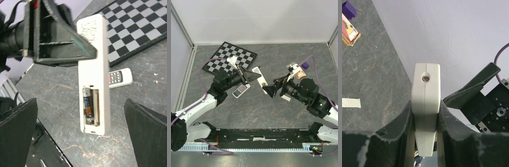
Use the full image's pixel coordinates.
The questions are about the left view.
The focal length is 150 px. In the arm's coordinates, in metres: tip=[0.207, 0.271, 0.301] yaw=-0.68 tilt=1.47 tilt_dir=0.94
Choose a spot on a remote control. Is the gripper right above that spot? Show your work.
Remote control: pixel (93, 71)
Where the gripper would land: (97, 115)
Gap right in the image ≈ 0.008 m (measured parallel to the ground, though from here the point appears left of the landing spot)
Gap up in the image ≈ 0.046 m
Image right, in the arm's axes = (cos(yaw), sin(yaw)) = (cos(-0.68), sin(-0.68)) = (0.778, -0.629)
Image up, in the arm's axes = (-sin(yaw), cos(yaw)) = (0.629, 0.778)
Move = gap right × image right + gap up × image up = 0.008 × (0.778, -0.629) + 0.046 × (0.629, 0.778) = (0.035, 0.031) m
Target = tip + move = (0.207, 0.271) + (0.035, 0.031) = (0.242, 0.302) m
Distance to move = √(0.035² + 0.031²) = 0.047 m
Lined up (within 0.02 m)? 0.047 ≥ 0.02, so no
